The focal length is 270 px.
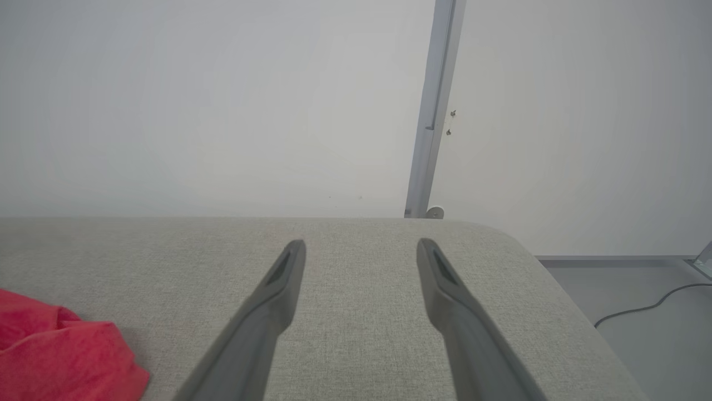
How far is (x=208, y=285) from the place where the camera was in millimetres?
285

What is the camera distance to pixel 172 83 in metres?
0.452

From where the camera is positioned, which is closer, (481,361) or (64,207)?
(481,361)

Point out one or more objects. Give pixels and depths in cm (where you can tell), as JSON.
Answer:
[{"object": "dark cable", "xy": [644, 308]}, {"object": "grey cushion", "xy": [356, 311], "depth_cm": 26.8}, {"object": "garment", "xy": [60, 356], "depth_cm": 16.6}, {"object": "metal post", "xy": [431, 111], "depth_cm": 57.8}]

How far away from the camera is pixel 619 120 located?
59.8 centimetres

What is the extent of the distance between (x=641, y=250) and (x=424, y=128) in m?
0.821

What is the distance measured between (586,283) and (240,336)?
1.066 metres

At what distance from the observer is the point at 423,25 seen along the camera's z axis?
0.439 m

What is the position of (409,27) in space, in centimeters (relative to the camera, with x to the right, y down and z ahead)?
(8.6, -27.8, 43.8)

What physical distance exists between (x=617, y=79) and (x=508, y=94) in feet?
0.779

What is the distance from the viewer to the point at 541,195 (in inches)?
27.29

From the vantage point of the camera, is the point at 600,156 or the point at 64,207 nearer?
the point at 64,207

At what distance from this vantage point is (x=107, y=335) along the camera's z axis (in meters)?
0.191

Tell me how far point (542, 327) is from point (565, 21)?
21.89 inches

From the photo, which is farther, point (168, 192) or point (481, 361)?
point (168, 192)

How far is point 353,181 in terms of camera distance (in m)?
0.574

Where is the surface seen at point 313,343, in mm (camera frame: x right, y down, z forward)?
(-37, 125, 237)

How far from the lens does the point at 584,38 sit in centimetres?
51.3
